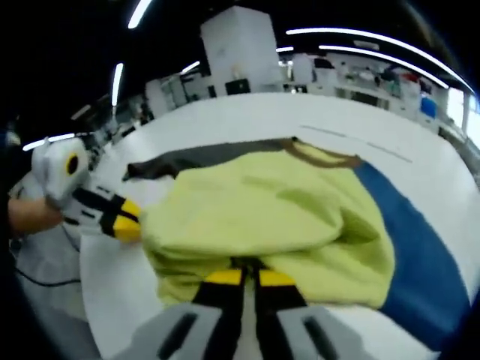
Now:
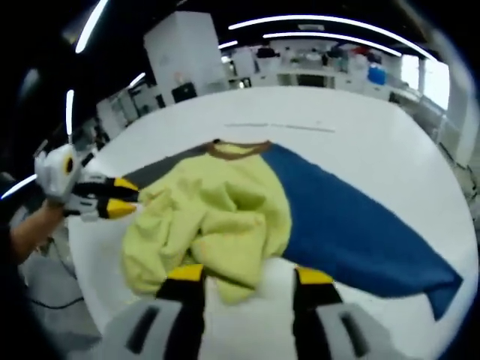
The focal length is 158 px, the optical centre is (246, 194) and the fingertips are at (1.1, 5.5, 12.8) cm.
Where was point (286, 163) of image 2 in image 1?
[380, 188]
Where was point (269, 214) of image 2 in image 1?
[368, 248]
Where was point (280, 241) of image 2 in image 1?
[379, 288]
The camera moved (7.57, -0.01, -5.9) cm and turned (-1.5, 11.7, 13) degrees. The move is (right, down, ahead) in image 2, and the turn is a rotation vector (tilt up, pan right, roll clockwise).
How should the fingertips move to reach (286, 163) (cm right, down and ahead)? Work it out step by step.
In image 1: (380, 188)
Lens distortion: too large to triangulate
Depth ~ 24.9 cm
Right of the camera ~ 6.5 cm
Down from the camera ~ -5.1 cm
From the fingertips = (right, down, depth) - fingertips = (6.5, -5.1, 24.9) - (1.1, 5.5, 12.8) = (5.4, -10.6, 12.1) cm
Between the fingers? no
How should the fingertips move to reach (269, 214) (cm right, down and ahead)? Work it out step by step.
In image 1: (368, 248)
Lens distortion: too large to triangulate
Depth ~ 18.0 cm
Right of the camera = (x - centre x) * depth / focal length = (269 - 246) * 18.0 / 158 = 2.6 cm
Down from the camera = (y - centre y) * depth / focal length = (214 - 194) * 18.0 / 158 = 2.3 cm
From the fingertips = (right, down, depth) - fingertips = (2.6, 2.3, 18.0) - (1.1, 5.5, 12.8) = (1.5, -3.2, 5.2) cm
Between the fingers? no
